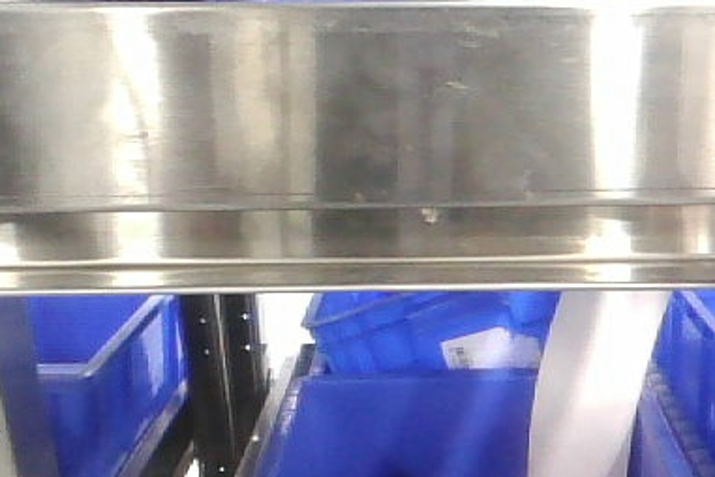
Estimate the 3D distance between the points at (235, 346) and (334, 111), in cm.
101.3
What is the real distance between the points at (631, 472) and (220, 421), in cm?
65.4
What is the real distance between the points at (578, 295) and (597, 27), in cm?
63.8
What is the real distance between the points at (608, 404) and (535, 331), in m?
0.119
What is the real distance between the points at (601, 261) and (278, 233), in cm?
12.3
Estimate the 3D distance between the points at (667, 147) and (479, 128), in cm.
6.3
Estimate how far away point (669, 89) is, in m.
0.305
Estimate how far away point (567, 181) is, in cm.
31.4
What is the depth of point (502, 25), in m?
0.301
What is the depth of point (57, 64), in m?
0.306
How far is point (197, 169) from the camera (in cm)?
31.3
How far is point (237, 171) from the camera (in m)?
0.314
